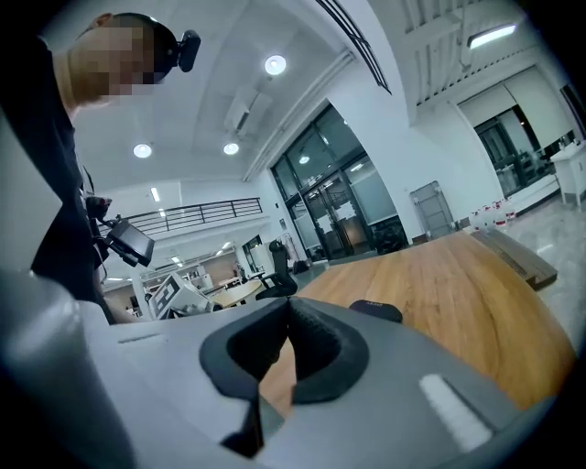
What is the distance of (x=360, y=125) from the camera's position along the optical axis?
8.495ft

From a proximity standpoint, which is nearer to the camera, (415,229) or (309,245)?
(415,229)

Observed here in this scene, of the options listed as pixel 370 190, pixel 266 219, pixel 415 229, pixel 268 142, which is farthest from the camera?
pixel 266 219

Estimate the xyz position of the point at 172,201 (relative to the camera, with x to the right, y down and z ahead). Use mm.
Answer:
(-3814, -889, 3674)

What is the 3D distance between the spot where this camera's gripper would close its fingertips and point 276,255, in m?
1.909

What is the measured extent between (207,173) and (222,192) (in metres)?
0.884

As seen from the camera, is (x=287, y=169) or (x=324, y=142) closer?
(x=324, y=142)

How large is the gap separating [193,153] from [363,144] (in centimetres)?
491.6

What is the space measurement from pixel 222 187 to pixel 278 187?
84.27 inches

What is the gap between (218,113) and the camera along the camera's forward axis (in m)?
2.918

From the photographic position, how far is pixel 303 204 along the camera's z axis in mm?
4642

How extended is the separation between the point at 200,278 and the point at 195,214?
1978 millimetres

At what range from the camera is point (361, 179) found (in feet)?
10.697

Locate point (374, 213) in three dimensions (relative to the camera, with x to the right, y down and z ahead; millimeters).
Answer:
(2156, -373, 3231)

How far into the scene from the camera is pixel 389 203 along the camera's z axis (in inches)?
113.65

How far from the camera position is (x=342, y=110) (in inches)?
106.83

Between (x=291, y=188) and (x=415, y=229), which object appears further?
(x=291, y=188)

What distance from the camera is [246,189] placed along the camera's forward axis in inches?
211.53

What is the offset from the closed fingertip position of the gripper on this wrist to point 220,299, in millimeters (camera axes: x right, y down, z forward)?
(-892, 871, 1456)

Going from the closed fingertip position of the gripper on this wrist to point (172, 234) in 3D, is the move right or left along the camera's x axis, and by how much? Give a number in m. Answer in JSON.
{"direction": "left", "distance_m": 3.385}

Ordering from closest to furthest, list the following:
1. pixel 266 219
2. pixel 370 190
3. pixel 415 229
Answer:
pixel 415 229 → pixel 370 190 → pixel 266 219

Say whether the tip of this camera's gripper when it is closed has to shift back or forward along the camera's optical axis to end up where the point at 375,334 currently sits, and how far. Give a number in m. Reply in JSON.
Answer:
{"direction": "back", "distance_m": 0.054}

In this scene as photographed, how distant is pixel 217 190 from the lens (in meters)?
4.602

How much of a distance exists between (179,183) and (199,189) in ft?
2.419

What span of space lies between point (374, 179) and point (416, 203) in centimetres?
116.9

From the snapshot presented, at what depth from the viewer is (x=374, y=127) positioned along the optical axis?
2.377 metres

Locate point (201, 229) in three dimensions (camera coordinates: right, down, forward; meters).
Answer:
(-2.750, 0.034, 3.912)
